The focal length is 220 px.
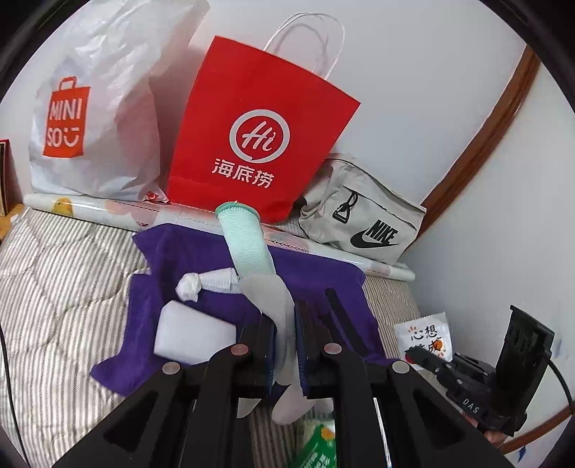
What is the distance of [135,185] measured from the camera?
0.26 m

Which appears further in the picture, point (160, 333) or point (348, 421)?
point (160, 333)

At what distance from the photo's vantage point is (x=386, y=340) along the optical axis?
38.0cm

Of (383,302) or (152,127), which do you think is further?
(383,302)

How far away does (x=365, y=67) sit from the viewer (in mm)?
300

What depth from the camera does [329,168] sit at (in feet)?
1.27

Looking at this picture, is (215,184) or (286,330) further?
(215,184)

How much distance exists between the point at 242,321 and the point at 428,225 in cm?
68.3

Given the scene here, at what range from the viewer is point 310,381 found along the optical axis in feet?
0.22

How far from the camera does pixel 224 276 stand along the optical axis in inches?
10.78

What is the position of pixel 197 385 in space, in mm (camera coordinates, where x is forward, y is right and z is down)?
(63, -30, 47)

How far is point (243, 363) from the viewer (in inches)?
2.82

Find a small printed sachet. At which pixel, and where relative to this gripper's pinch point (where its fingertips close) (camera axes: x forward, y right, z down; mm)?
[426, 334], offset (59, 153, 56)

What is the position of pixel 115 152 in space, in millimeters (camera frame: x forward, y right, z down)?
(193, -208, -121)

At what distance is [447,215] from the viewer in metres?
0.58

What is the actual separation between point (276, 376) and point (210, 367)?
45 mm

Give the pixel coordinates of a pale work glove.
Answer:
(251, 252)

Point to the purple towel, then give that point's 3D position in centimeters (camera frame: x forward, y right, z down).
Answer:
[323, 277], at (38.0, 6.8, 4.7)

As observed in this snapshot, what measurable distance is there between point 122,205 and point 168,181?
102 millimetres

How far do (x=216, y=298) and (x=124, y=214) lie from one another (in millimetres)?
172
